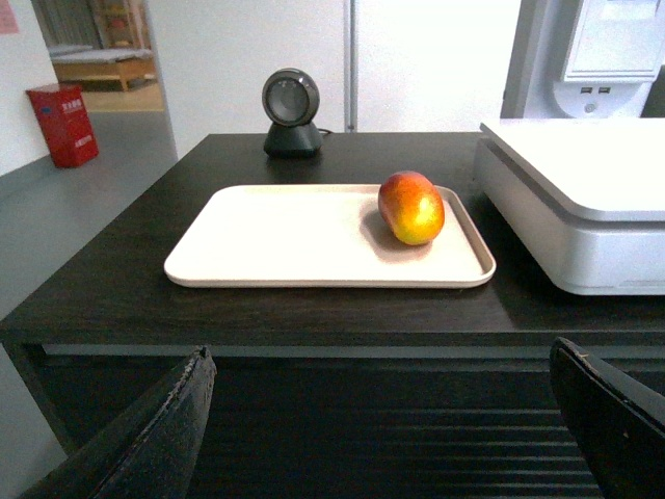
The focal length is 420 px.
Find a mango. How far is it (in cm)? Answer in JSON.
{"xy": [411, 208], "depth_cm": 40.3}
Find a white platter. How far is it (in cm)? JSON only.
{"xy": [266, 236], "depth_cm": 45.4}
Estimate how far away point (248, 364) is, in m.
0.34
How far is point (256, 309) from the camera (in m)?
0.35
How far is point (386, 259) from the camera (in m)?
0.41
